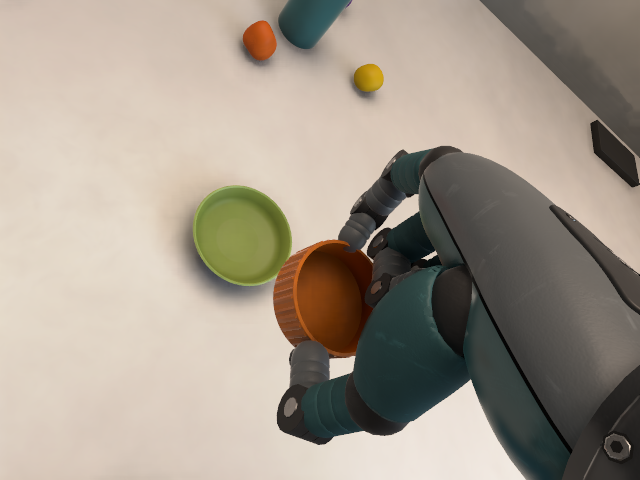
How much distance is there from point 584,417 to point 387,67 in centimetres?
71.8

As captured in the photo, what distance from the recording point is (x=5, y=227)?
34.1 centimetres

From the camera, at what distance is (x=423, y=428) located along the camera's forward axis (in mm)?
514

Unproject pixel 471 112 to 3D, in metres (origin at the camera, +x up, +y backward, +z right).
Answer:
(0.251, -0.810, 0.299)

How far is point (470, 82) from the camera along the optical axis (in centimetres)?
84.4

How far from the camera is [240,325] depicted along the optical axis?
0.42m

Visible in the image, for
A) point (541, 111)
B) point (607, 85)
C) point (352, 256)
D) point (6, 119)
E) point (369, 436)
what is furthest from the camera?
point (607, 85)

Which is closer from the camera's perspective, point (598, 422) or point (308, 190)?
point (598, 422)

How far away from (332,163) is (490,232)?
18.93 inches

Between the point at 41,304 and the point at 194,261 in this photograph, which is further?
the point at 194,261

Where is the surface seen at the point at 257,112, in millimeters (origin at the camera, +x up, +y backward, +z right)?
(161, -520, -79)

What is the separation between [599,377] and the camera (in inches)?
2.60

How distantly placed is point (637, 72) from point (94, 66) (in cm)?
144.6

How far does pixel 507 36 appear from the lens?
1015mm

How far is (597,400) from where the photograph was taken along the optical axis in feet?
0.21

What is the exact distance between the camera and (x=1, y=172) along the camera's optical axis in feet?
1.15

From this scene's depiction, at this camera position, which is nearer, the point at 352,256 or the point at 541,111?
the point at 352,256

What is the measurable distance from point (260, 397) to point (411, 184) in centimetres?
32.9

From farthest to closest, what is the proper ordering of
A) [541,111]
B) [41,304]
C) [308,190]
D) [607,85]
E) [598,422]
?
[607,85] > [541,111] > [308,190] > [41,304] > [598,422]

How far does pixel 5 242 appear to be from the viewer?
0.34m

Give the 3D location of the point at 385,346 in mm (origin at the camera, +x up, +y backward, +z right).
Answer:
(-27, -104, 17)

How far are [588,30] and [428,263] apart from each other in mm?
1329

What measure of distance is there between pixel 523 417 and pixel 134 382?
36.0 centimetres
